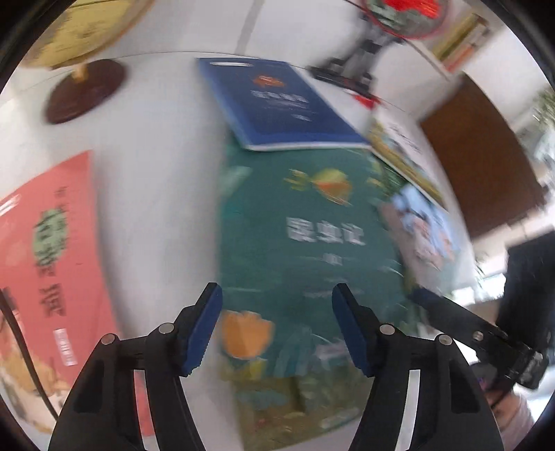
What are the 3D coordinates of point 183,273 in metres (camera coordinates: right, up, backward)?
(-0.063, -0.028, -0.133)

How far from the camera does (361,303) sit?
0.503 ft

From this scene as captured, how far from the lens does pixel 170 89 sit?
189 millimetres

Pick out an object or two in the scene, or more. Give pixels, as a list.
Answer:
- salmon-red book [52,260]

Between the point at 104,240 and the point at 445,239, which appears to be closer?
the point at 104,240

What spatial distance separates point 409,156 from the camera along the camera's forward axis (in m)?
0.302

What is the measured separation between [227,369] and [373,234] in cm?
16.4

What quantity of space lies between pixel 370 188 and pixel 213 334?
197 millimetres

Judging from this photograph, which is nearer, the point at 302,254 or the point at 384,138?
the point at 302,254

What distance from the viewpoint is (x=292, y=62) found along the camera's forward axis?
0.971 ft

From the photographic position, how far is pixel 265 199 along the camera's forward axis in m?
0.157

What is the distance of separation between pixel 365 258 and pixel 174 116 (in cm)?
22.7

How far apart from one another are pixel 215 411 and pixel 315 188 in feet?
0.627

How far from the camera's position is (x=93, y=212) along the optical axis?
0.112 meters

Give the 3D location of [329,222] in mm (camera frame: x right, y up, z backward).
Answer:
(44, 7, -170)

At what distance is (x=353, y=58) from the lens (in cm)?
27.8

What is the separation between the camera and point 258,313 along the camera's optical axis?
12.7 centimetres

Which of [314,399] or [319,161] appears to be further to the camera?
[319,161]
